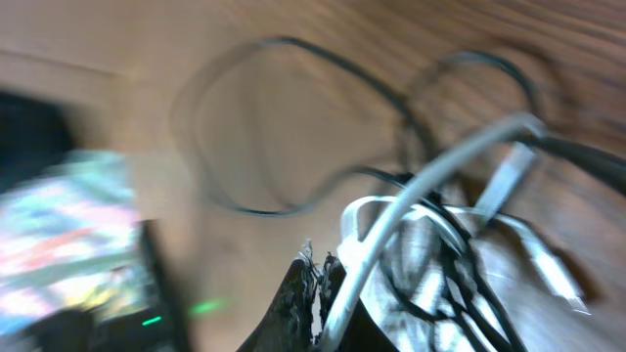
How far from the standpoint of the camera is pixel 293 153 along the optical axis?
0.907 ft

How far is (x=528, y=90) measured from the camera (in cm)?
14.7

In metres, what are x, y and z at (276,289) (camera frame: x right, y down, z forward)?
(-0.031, 0.105, 0.289)

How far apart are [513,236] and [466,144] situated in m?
0.05

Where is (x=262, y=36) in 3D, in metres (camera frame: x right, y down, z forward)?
(-0.048, -0.139, 0.319)

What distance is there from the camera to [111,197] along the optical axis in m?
0.93

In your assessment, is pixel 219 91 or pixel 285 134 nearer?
pixel 285 134

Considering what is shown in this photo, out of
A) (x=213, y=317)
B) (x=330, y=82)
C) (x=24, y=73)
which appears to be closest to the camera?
(x=330, y=82)

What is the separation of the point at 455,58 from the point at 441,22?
24mm

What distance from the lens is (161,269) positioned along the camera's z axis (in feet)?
1.67

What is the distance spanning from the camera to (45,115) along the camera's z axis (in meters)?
0.10

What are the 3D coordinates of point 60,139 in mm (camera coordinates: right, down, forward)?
(-78, -11, 98)

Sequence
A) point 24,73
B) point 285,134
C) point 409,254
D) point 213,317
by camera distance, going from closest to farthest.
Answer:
point 409,254 → point 285,134 → point 213,317 → point 24,73

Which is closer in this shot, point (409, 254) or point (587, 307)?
point (587, 307)

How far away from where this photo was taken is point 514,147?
0.15 m

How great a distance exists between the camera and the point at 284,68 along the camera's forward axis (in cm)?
29.0

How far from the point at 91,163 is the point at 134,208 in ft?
0.93

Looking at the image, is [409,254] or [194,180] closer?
[409,254]

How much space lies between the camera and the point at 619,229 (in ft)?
0.40

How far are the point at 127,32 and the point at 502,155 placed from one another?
0.81 meters

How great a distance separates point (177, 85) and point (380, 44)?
15.54 inches

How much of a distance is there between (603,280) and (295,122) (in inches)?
8.51

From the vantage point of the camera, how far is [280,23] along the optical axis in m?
0.30
